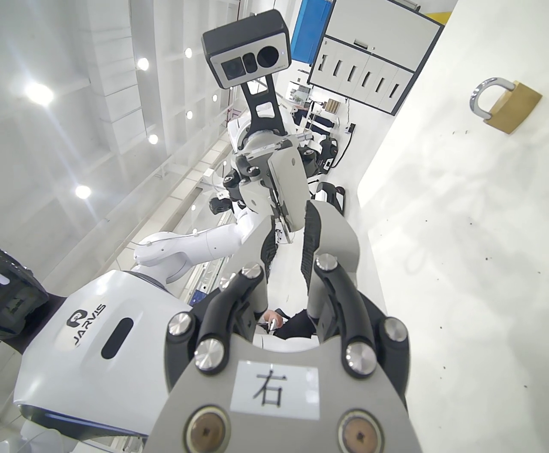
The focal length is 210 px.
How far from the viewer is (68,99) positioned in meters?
2.319

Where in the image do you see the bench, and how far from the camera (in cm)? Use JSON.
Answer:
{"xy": [449, 257], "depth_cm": 23.6}

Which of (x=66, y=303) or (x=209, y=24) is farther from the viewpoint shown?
(x=209, y=24)

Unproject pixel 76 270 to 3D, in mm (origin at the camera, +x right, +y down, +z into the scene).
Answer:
(-3460, 936, 3151)

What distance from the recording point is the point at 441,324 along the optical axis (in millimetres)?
221

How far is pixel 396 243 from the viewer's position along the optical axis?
0.342 meters

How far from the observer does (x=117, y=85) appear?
285.2 cm

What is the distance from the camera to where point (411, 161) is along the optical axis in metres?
0.358

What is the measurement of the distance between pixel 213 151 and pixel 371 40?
203.72 inches

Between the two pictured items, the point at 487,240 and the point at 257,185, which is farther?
the point at 487,240

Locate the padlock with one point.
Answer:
(511, 106)

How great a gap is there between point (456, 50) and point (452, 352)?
1.439 feet

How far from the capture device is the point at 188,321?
0.069 m

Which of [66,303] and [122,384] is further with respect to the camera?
[66,303]

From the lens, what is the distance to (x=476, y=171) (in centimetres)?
22.9

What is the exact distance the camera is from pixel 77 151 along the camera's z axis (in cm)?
266.6

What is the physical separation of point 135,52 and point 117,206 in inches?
103.85

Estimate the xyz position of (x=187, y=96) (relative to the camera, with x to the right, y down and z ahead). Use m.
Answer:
(-2.079, -2.705, 4.428)

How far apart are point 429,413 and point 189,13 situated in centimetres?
557.0
